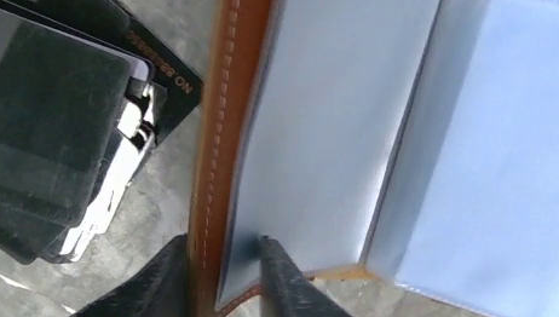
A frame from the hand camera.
Input: Compute the depth of pixel (401, 79) in camera coordinates. Measure in inches. Tell me briefly.
Output: Judging by eye, pixel (401, 79) is 6.1 inches from the camera.
Input: Out of pixel (110, 260) and pixel (133, 11), which one is the farther away? Use a full sentence.
Output: Between pixel (110, 260) and pixel (133, 11), the greater distance from the camera belongs to pixel (110, 260).
Input: Given 10 inches, is pixel (361, 104) nearer the camera than that?
Output: Yes.
